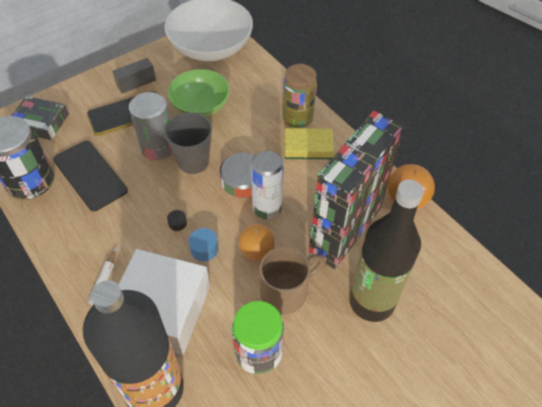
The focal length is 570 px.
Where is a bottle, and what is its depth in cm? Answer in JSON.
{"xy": [387, 257], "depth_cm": 74.9}
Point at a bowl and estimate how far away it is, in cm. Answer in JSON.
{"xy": [208, 29], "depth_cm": 131.2}
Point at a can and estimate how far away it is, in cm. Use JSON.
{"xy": [151, 125], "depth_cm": 100.8}
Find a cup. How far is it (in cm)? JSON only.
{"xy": [190, 136], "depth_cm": 107.8}
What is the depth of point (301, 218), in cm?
101.8
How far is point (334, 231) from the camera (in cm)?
87.3
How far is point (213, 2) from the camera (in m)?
1.30
